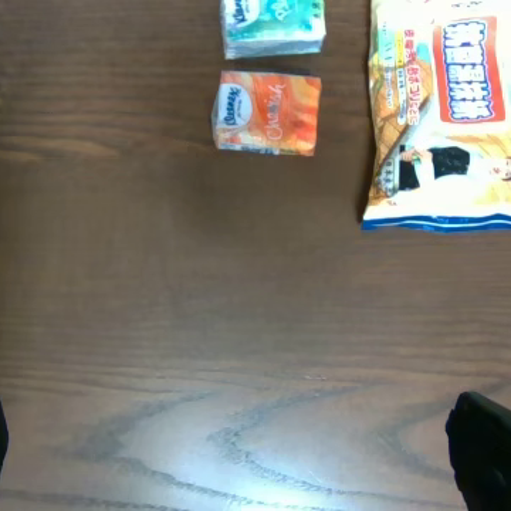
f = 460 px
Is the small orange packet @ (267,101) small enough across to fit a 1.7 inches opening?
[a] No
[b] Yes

[a]

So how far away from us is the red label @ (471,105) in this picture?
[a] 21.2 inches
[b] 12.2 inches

[b]

